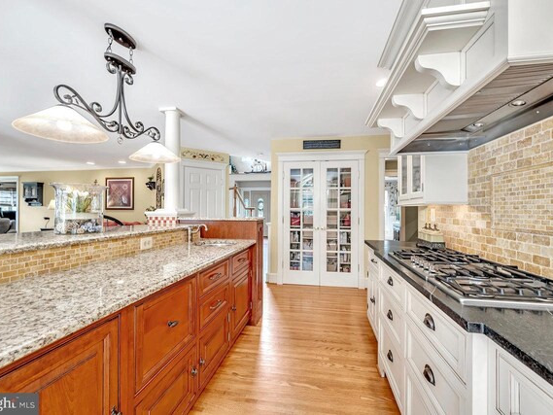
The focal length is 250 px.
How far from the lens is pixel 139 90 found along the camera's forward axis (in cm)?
260

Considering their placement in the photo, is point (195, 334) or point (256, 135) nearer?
point (195, 334)

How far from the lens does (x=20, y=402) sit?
624mm

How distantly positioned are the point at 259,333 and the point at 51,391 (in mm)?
1940

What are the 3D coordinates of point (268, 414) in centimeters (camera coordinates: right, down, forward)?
(-4, 124, 149)

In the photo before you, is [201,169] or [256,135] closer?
[256,135]

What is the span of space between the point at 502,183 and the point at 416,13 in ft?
3.79

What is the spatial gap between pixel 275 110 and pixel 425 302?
2.62 m

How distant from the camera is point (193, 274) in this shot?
4.70 ft

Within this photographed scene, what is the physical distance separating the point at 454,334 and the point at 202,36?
2.20 metres

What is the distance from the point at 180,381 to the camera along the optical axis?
133 centimetres

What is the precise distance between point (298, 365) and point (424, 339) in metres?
1.16

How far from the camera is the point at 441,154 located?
1926 mm

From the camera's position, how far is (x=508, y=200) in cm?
145

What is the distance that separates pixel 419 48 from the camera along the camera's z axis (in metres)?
1.04

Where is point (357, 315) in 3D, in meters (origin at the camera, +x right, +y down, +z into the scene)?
(0.94, 1.24, 2.84)

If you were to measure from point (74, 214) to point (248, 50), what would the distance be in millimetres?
1662

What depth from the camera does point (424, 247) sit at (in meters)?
2.11

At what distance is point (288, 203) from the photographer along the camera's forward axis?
4113 mm

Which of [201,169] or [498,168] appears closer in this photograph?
[498,168]

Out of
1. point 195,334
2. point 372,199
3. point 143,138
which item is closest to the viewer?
point 195,334

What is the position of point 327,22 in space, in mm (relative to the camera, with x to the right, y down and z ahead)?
(331, -1197, 1598)

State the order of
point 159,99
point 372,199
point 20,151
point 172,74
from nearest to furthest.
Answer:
1. point 172,74
2. point 159,99
3. point 372,199
4. point 20,151
